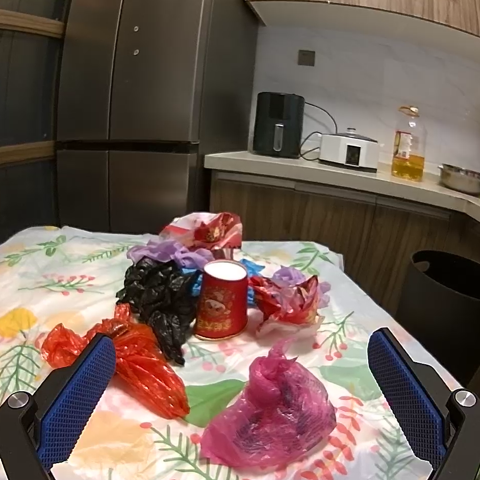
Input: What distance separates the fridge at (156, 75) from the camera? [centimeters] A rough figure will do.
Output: 94 centimeters
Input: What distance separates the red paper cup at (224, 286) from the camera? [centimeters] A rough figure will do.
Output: 35 centimeters
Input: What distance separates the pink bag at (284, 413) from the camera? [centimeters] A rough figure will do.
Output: 24 centimeters
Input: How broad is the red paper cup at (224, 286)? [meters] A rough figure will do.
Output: 0.06 meters
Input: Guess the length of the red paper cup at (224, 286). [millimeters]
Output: 98 millimeters
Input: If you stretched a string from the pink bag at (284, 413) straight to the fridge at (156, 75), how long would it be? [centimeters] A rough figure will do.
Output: 109 centimeters
